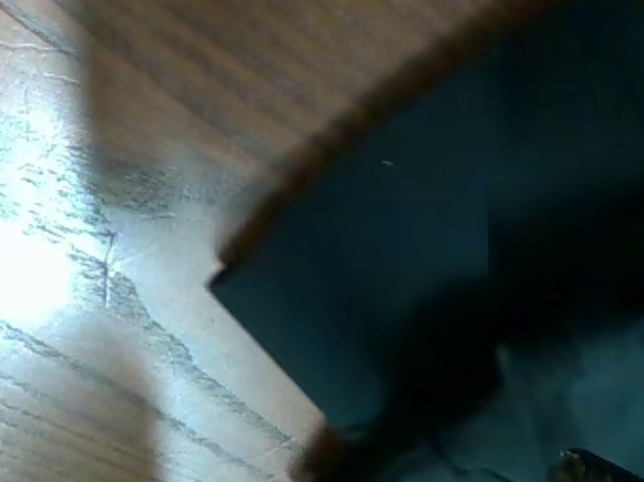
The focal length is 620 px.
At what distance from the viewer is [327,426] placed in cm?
19.7

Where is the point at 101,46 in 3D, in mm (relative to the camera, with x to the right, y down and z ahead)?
(-53, -47, 144)

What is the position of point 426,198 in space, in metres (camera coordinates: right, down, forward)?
(0.028, -0.012, 0.174)

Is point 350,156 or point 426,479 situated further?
point 426,479

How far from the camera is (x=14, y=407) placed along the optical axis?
17.3 centimetres

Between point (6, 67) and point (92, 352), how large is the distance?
80mm

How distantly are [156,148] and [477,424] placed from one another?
0.125 meters

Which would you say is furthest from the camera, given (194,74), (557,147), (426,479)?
(426,479)

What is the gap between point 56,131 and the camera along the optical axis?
0.148 m

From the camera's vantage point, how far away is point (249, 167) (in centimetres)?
16.2

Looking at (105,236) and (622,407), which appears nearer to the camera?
(105,236)

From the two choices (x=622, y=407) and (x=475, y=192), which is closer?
(x=475, y=192)

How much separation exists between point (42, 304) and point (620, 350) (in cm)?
16.7

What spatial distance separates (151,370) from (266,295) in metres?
0.042

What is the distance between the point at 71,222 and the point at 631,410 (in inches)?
7.12

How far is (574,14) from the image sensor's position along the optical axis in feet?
0.532

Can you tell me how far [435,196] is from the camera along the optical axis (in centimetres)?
17.5

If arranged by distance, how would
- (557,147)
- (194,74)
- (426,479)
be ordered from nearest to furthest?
(194,74) < (557,147) < (426,479)

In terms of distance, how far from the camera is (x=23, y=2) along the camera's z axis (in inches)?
5.40

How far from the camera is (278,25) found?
15.1 cm

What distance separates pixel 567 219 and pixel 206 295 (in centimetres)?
10.5

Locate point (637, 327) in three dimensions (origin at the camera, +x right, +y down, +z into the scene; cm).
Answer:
(9.0, 2.5, 18.8)

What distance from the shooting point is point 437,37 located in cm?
15.9
